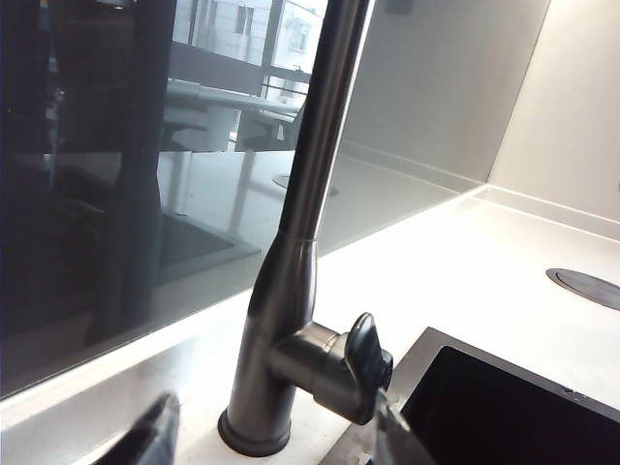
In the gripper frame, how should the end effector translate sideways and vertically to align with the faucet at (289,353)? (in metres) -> left by 0.009, then down by 0.105
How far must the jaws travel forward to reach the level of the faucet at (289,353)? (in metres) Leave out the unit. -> 0.125
